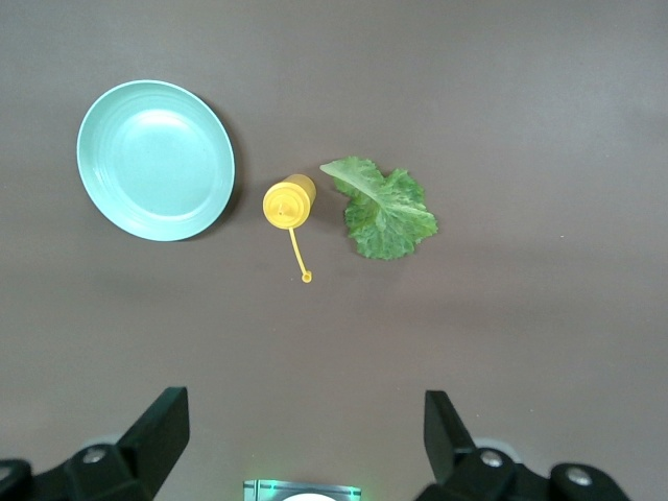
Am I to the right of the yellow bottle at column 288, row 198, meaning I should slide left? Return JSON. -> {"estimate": true}
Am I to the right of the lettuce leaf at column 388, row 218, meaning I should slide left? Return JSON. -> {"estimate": false}
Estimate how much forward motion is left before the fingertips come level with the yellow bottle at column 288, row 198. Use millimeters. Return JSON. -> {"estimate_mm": 241}
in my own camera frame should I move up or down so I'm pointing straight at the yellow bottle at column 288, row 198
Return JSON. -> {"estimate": "up"}
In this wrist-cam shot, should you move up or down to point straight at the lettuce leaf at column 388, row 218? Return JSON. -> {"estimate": "up"}
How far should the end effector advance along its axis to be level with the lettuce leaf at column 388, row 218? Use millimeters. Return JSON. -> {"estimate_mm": 377}
